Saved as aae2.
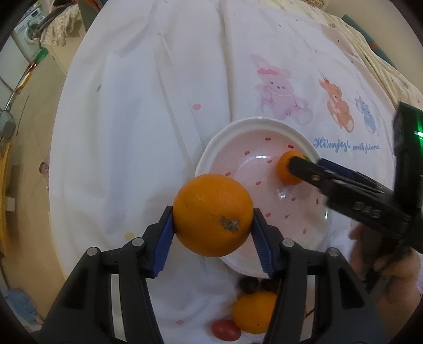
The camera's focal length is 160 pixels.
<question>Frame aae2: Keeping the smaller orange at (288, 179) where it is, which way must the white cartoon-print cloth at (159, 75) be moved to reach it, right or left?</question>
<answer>Right.</answer>
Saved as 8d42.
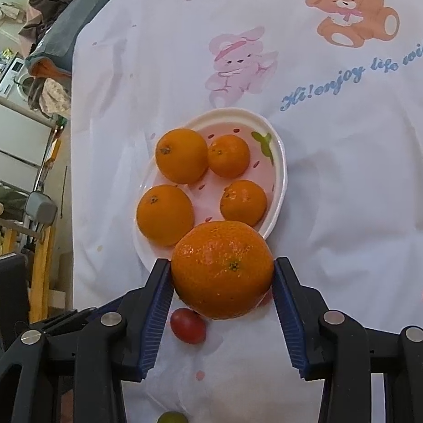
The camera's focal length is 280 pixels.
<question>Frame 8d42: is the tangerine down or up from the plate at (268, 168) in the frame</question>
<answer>Down.</answer>
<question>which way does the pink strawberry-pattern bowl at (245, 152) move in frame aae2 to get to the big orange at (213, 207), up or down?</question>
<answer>Down.</answer>
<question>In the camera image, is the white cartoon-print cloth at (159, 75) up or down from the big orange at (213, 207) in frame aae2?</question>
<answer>Up.</answer>
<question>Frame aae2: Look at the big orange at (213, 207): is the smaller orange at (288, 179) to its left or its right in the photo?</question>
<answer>Right.</answer>
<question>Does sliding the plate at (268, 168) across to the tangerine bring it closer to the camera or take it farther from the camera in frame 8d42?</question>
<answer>Closer.</answer>
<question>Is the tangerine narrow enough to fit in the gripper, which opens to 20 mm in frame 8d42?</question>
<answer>No.</answer>
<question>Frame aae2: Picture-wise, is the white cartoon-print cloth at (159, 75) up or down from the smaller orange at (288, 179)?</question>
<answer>Up.</answer>
